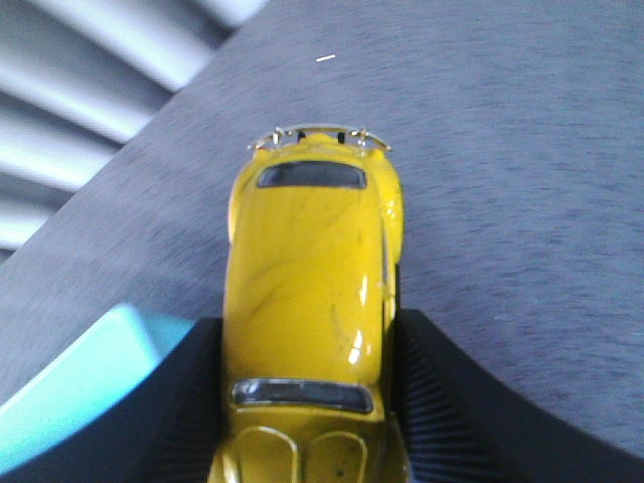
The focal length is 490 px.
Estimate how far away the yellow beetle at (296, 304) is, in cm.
10.6
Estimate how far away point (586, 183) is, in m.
0.296
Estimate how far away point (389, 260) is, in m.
0.112
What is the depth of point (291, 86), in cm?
39.5
